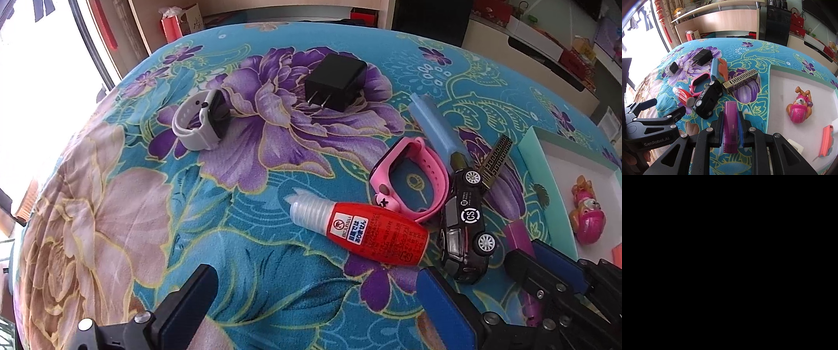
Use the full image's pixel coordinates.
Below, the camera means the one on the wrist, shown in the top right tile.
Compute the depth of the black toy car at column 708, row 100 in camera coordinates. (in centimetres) Approx. 13.0 cm.
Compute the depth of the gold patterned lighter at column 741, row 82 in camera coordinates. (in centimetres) Approx. 15.8 cm.
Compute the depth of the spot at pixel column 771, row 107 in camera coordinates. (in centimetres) Approx. 13.1 cm.
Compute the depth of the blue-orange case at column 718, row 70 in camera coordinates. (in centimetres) Approx. 16.3 cm.
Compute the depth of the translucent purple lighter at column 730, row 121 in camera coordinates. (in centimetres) Approx. 11.0 cm.
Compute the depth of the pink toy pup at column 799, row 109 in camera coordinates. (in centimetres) Approx. 8.6 cm.
